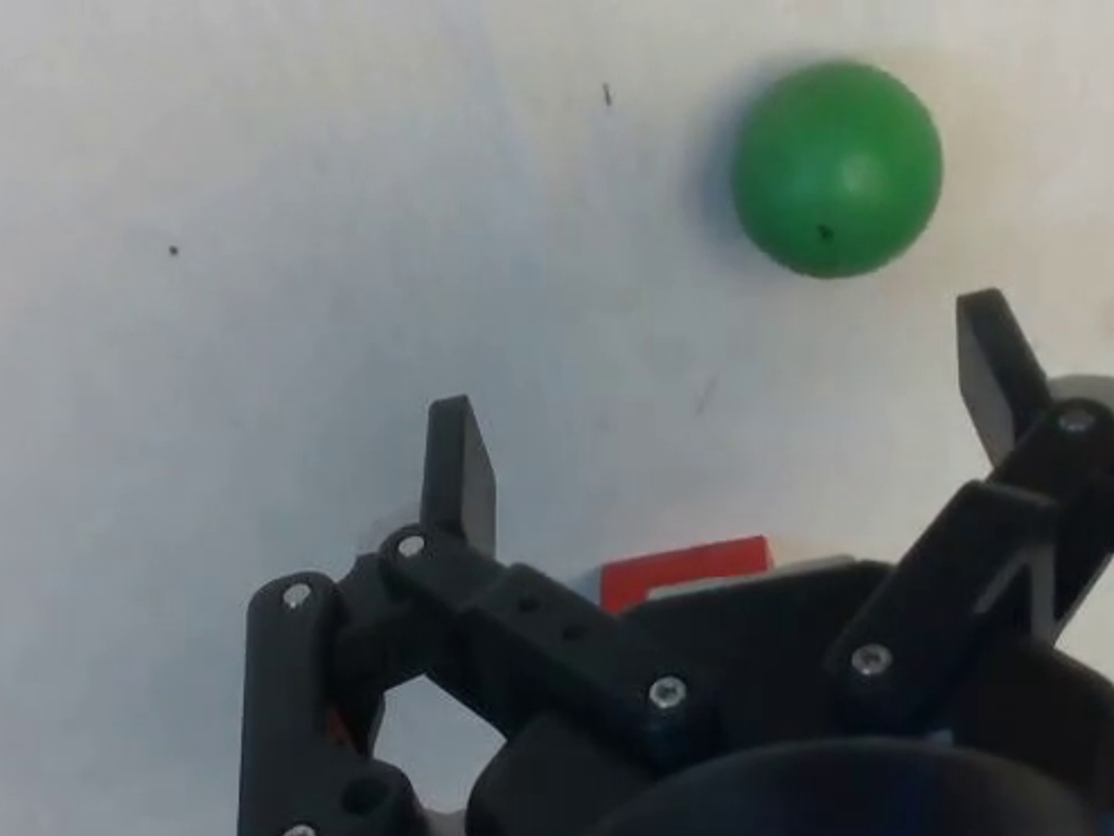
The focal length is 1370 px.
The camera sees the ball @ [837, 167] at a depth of 272 mm.
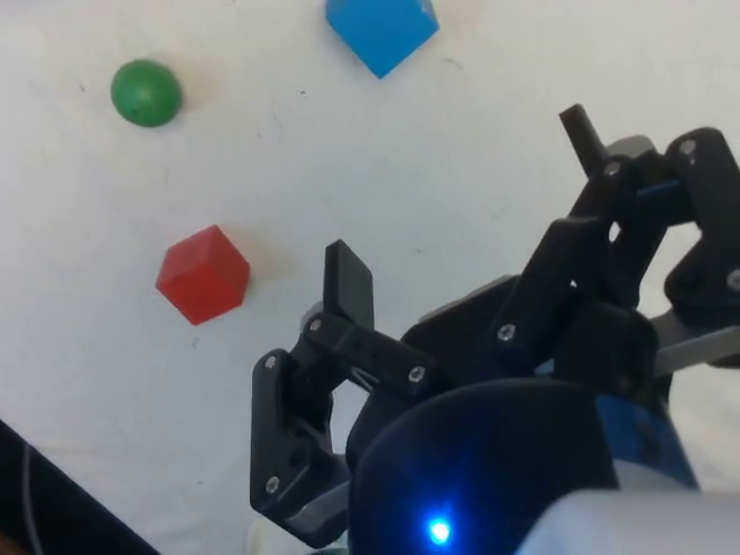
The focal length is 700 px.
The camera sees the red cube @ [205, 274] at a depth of 536 mm.
